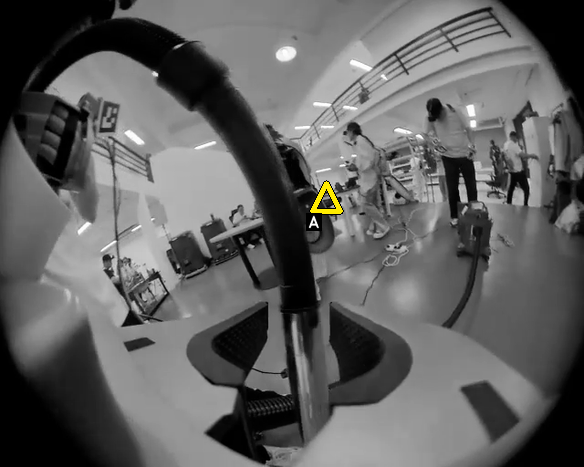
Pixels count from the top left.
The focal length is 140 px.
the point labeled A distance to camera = 2.38 meters
